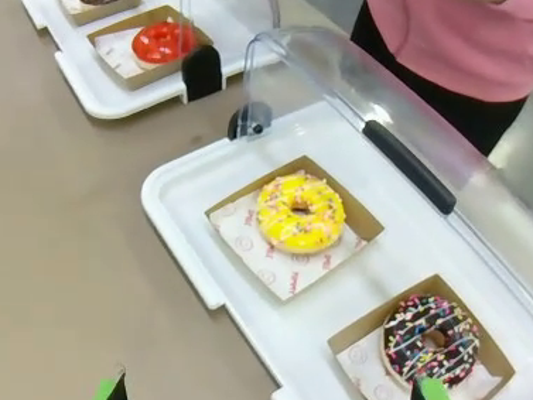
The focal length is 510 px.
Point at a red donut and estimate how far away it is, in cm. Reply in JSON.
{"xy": [163, 43], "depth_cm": 67.4}
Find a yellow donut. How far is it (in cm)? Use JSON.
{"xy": [301, 215], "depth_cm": 54.9}
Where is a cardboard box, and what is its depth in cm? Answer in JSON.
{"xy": [86, 14], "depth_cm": 72.7}
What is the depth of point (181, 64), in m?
0.616
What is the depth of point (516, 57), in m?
0.671
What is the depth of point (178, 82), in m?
0.637
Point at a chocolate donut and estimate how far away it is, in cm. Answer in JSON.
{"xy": [433, 339], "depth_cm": 45.4}
